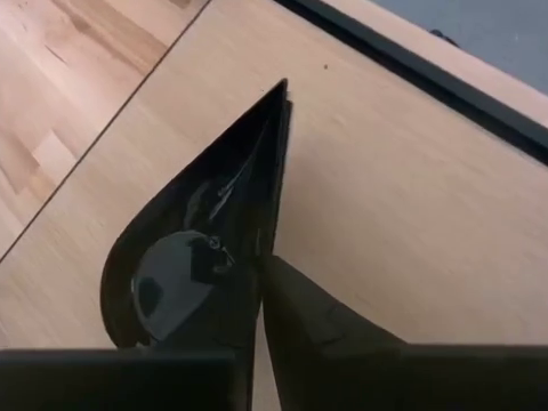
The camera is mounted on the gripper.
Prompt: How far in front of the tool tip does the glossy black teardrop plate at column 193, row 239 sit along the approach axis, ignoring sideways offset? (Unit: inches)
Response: 0.4 inches.

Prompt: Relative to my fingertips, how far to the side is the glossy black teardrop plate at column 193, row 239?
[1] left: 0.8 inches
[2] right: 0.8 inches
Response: 1

